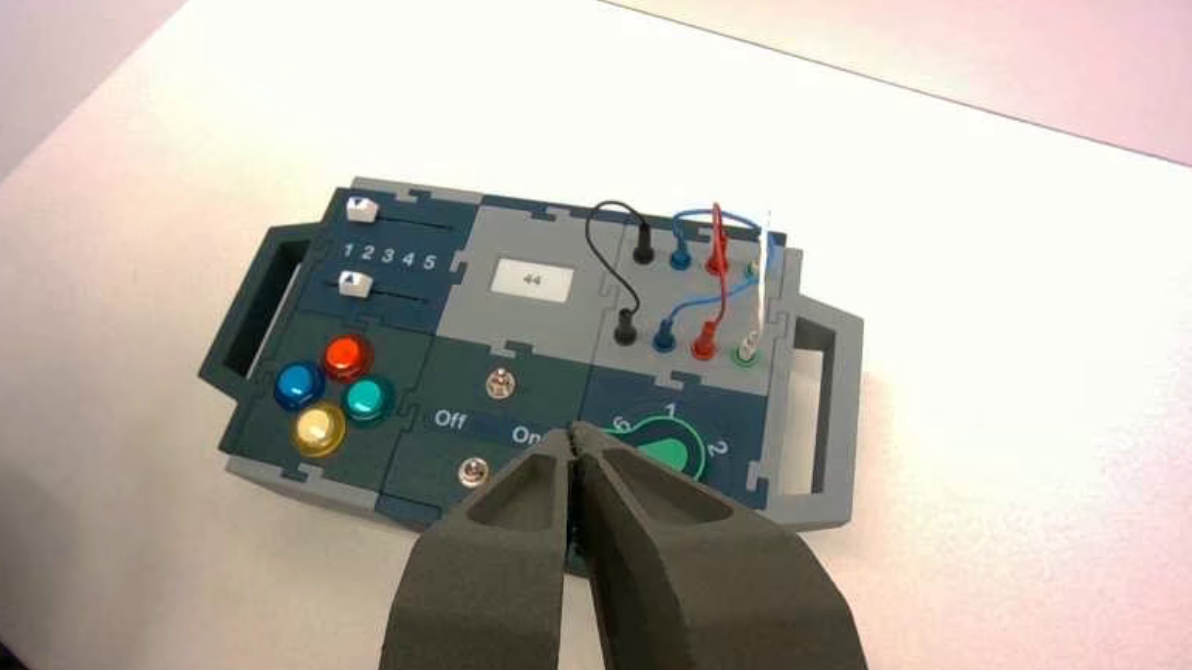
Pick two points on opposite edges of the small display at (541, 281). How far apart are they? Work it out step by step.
True size ≈ 4.8 cm
Edges: (495, 274), (570, 286)
Size in the image = √((570 - 495)² + (286 - 274)²) = 76 px
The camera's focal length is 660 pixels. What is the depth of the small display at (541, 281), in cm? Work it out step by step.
Distance from the camera = focal length × true size / size in the image = 660 × 4.8 / 76 = 41.7 cm
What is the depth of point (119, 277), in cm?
57.5
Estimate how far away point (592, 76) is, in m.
0.59
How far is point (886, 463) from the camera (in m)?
0.42
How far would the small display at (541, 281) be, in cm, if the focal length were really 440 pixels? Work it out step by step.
Distance from the camera = focal length × true size / size in the image = 440 × 4.8 / 76 = 27.8 cm
